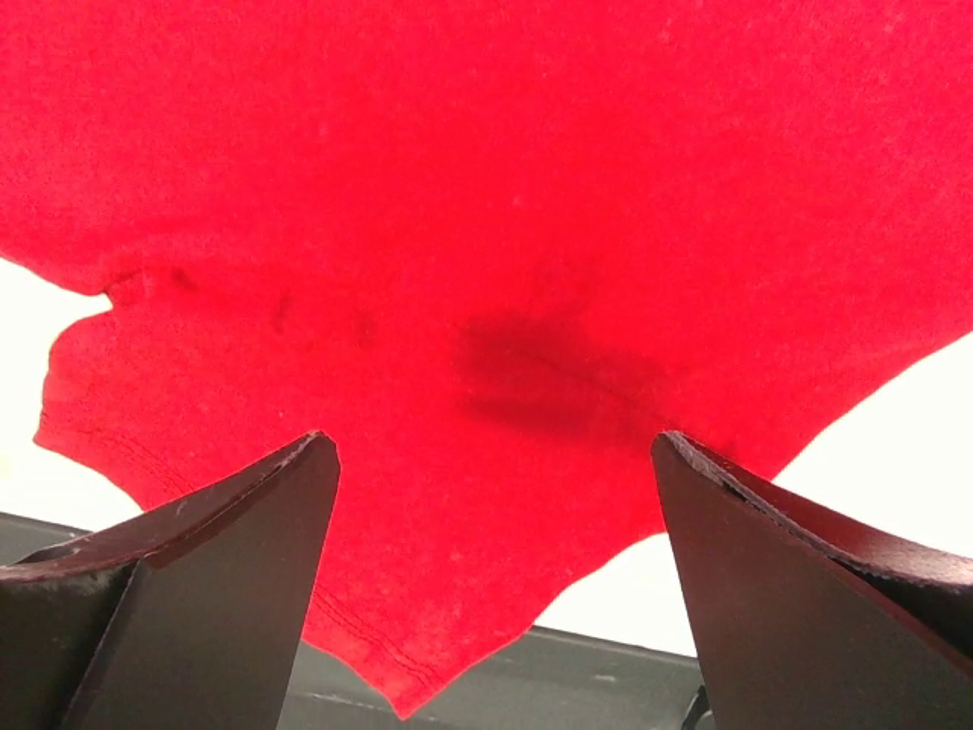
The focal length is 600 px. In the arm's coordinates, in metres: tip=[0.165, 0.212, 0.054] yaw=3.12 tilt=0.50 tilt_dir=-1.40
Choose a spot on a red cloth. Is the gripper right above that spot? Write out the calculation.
Red cloth: pixel (484, 242)
Spot straight below the gripper: (509, 376)
Gap right in the image ≈ -0.008 m
Gap up in the image ≈ 0.043 m
Image right, in the arm's axes = (cos(yaw), sin(yaw)) = (cos(3.12), sin(3.12)) = (-1.000, 0.022)
Image up, in the arm's axes = (-sin(yaw), cos(yaw)) = (-0.022, -1.000)
Move = gap right * image right + gap up * image up = -0.008 * (-1.000, 0.022) + 0.043 * (-0.022, -1.000) = (0.007, -0.043) m
Goal = tip + move = (0.165, 0.212) + (0.007, -0.043) = (0.172, 0.169) m
Distance to move = sqrt(0.007^2 + (-0.043)^2) = 0.044 m
Lined up (within 0.02 m)? 0.044 >= 0.02, so no
